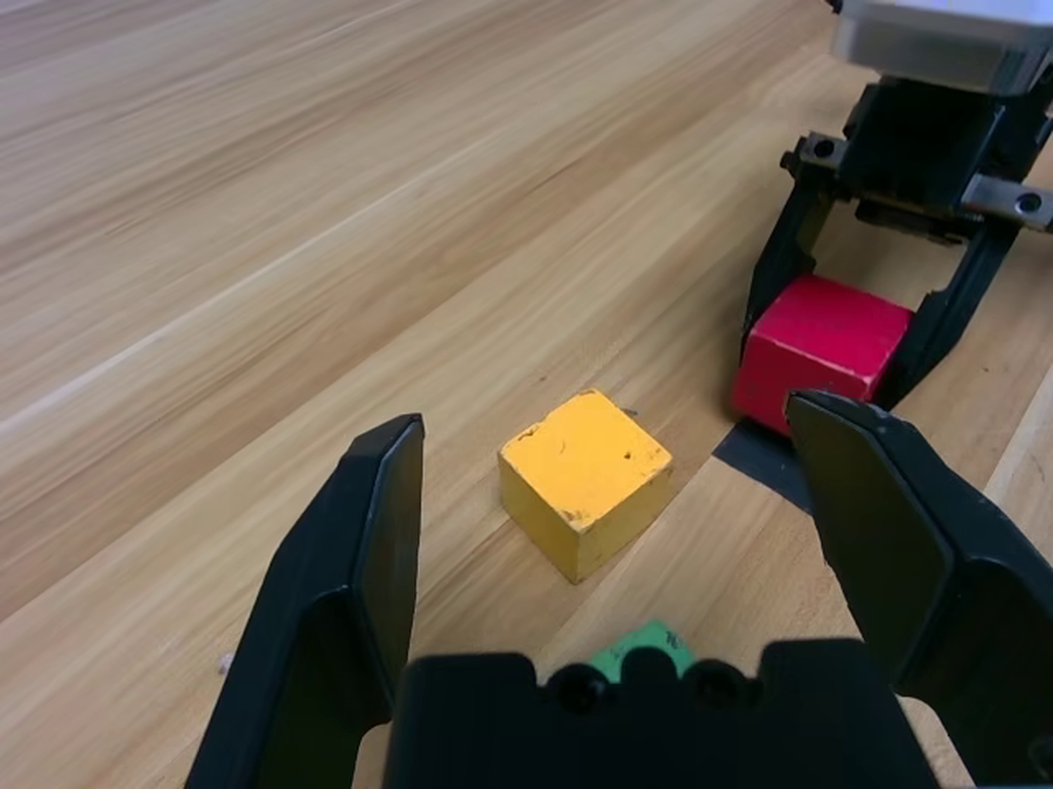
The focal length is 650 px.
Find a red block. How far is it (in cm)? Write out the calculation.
Location: (828, 336)
Endpoints: (755, 327), (876, 387)
Apparent size = sqrt((876 - 755)^2 + (387 - 327)^2) = 135 px
Actual size ≈ 4.2 cm
Distance from the camera = focal length * actual size / apparent size = 650 * 4.2 / 135 = 20.2 cm
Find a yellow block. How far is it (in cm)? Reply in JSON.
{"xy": [583, 475], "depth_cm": 19.5}
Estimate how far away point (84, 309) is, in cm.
29.8
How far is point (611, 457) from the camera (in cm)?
19.9
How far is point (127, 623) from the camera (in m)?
0.208
